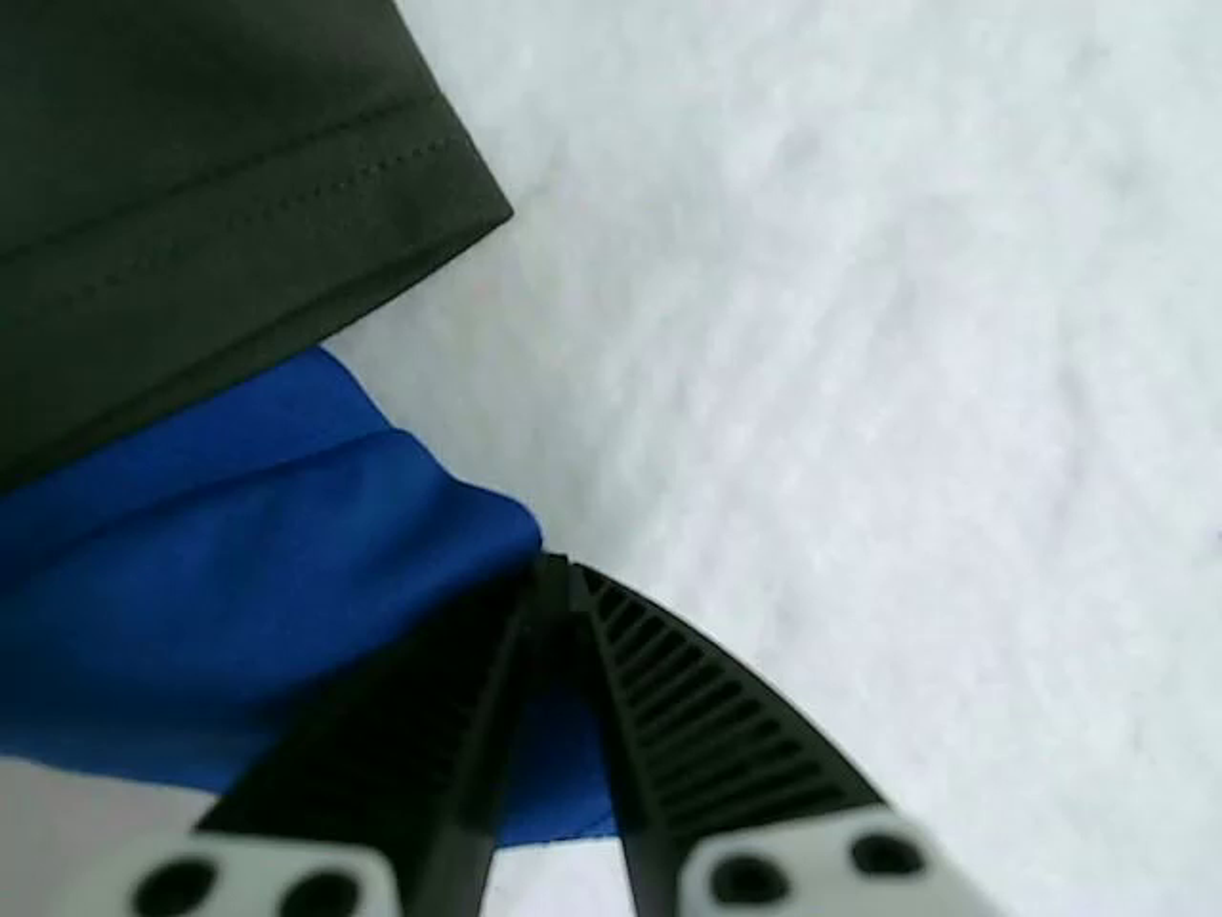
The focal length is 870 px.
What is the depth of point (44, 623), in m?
0.10
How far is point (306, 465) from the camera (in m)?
0.11
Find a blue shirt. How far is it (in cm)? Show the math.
Location: (231, 575)
Edges: (119, 439), (309, 691)
Size in pixels = sqrt((309 - 119)^2 + (691 - 439)^2) = 316 px
True size: about 3.7 cm
Distance = focal length * true size / size in pixels = 870 * 3.7 / 316 = 10.2 cm
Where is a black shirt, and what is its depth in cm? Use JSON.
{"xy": [193, 172], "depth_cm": 9.8}
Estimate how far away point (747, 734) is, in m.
0.09
